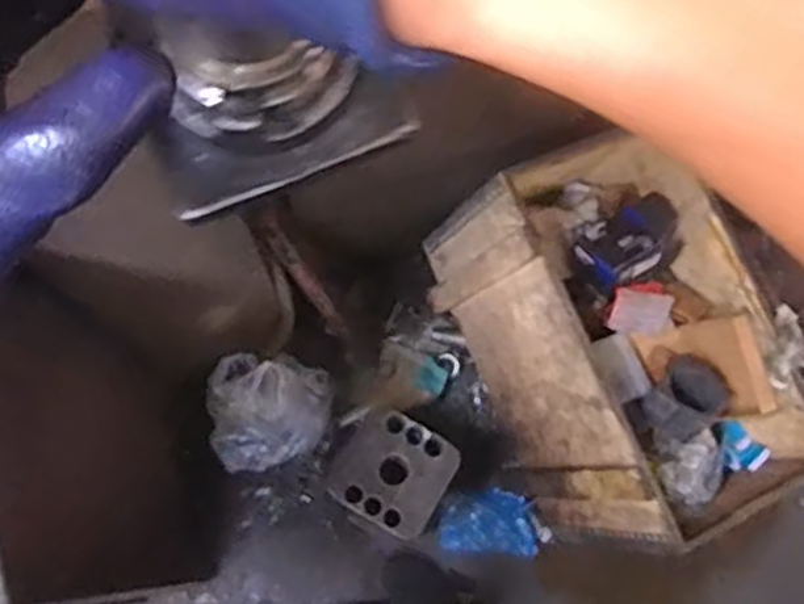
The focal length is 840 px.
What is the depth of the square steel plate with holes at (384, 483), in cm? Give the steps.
Opposite edges: (343, 445), (440, 501)
Actual size ≈ 17.6 cm
Size in pixels = √((440 - 343)² + (501 - 445)²) = 112 px
Distance from the camera = focal length · actual size / size in pixels = 840 · 17.6 / 112 = 132.0 cm
